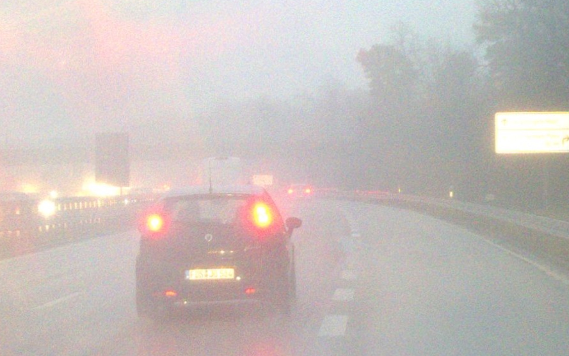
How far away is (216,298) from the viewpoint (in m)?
22.4

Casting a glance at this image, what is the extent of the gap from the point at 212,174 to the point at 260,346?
71.0 inches

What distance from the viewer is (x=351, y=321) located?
2228 centimetres

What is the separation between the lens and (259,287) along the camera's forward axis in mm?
22441

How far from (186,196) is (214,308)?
46.2 inches

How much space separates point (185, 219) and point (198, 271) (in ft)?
1.78

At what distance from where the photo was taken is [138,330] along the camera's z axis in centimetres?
2236

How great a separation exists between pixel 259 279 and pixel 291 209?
30.8 inches

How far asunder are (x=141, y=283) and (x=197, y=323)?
72cm

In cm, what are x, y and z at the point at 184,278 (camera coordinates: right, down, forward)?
(-102, 102, 2246)

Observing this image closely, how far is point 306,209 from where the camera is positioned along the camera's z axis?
22.6m

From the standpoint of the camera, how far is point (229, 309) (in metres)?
22.4

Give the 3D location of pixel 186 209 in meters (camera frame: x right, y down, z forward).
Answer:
(-1.00, 0.32, 22.42)

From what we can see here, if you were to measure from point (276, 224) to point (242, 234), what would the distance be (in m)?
0.37

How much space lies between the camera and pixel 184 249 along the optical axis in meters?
22.4

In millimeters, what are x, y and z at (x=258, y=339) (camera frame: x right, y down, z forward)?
(-263, 1632, 22400)

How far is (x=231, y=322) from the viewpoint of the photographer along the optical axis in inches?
880

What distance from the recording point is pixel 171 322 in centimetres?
2243
